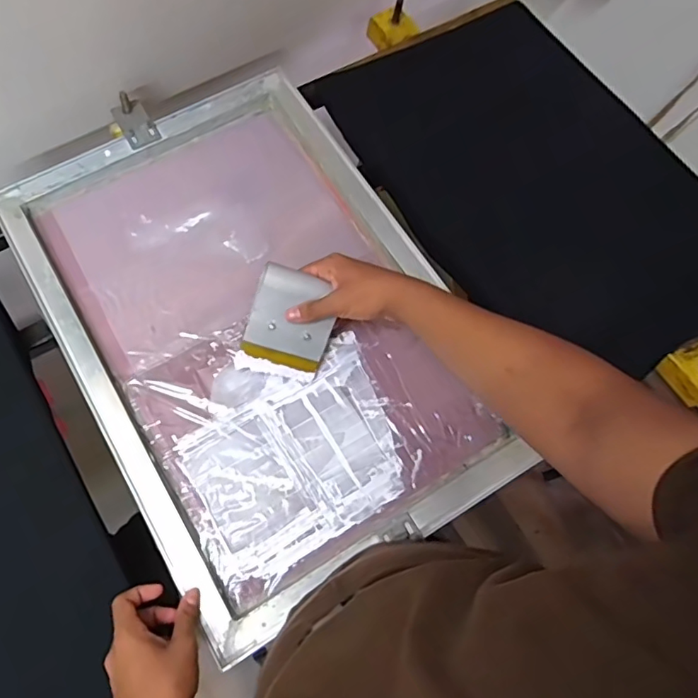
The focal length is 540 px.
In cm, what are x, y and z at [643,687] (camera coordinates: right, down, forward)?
(11.1, 13.0, 22.6)

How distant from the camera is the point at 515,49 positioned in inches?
37.02

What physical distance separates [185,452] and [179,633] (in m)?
0.197

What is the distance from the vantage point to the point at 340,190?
77.6cm

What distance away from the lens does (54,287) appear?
0.647 metres

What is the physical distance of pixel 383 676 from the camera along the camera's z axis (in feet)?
1.137

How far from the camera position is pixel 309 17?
1.008m

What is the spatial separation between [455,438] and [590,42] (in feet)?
3.331

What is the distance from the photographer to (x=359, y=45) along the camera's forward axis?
1.084 metres

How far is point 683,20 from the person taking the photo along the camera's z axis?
1212mm

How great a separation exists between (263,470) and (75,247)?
392mm

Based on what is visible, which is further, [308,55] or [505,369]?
[308,55]

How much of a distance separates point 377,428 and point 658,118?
106.4 cm

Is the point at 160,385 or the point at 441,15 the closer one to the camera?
the point at 160,385

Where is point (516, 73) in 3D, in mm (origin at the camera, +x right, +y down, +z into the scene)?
(271, -457, 949)

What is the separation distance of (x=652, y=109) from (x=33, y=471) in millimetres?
1486

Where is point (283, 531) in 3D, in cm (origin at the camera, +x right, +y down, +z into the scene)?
(-7.9, 21.2, 62.6)

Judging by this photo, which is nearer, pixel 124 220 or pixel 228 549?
pixel 228 549

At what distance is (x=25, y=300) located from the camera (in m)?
0.704

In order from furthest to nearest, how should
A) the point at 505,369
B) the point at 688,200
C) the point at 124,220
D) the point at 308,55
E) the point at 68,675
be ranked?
the point at 308,55 → the point at 688,200 → the point at 124,220 → the point at 68,675 → the point at 505,369

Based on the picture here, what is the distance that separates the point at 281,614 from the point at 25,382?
41.8 cm

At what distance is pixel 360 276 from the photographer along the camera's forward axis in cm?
61.8

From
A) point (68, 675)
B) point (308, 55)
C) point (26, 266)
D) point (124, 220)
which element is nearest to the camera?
point (68, 675)
